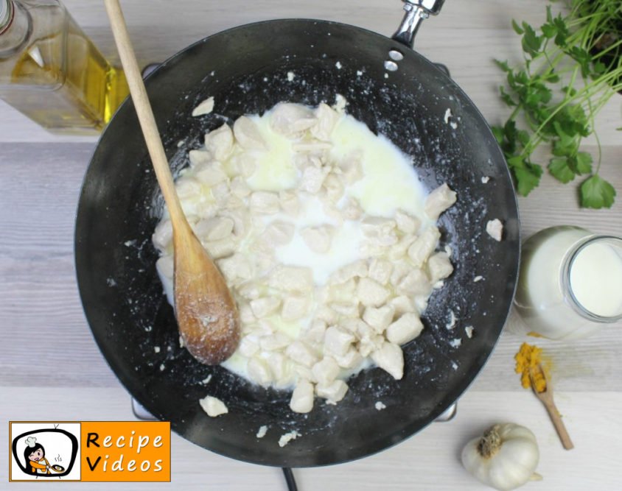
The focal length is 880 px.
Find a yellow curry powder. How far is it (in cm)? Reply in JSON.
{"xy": [528, 363], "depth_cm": 64.4}
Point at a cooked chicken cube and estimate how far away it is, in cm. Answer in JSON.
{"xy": [404, 329], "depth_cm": 62.3}
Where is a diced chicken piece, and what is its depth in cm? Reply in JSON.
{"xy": [291, 278], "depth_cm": 62.7}
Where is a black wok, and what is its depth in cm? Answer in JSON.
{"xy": [256, 90], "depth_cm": 65.0}
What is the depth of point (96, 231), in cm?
59.8
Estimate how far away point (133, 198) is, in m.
0.63
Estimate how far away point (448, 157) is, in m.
0.64
